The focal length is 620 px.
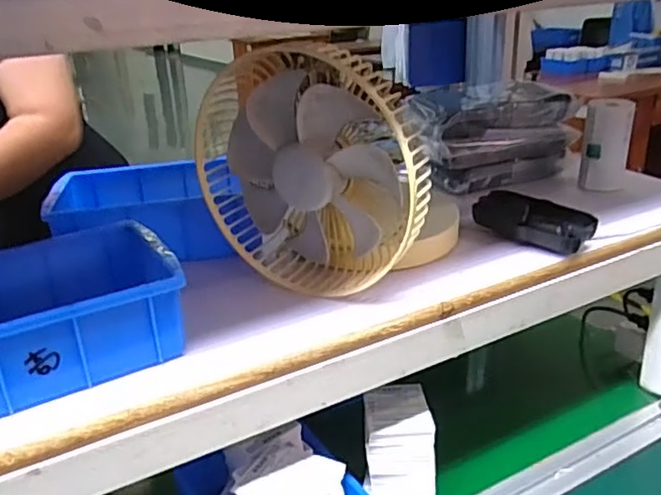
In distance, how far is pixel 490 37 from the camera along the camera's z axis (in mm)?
832

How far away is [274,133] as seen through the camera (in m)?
0.47

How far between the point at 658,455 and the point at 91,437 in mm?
573

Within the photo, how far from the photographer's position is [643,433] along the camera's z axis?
676 mm

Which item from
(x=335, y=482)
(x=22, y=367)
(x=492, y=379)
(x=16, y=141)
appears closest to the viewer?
(x=22, y=367)

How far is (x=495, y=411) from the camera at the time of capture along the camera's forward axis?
40.69 inches

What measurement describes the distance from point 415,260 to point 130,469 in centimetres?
29.5

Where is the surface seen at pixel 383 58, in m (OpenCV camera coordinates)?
(0.077, -0.274, 0.897)

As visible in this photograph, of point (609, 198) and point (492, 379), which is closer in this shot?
point (609, 198)

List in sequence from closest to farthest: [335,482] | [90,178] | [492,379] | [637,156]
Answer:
1. [335,482]
2. [90,178]
3. [492,379]
4. [637,156]

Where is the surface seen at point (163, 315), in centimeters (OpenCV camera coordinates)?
(-11.3, 4.6, 41.6)

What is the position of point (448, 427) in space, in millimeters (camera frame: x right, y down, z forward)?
(205, 312, 1074)

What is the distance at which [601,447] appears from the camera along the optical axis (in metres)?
0.66

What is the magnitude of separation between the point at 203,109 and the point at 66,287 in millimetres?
176

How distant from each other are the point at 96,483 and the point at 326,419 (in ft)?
1.17

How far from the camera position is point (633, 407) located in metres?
0.73

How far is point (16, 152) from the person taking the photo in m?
0.79

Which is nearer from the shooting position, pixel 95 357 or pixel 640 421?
pixel 95 357

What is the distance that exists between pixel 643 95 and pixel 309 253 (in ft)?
7.76

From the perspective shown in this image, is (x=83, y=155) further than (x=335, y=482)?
Yes

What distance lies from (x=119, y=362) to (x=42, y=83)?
557 millimetres

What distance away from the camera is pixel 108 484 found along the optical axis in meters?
0.40

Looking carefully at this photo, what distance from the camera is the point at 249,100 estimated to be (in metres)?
0.47
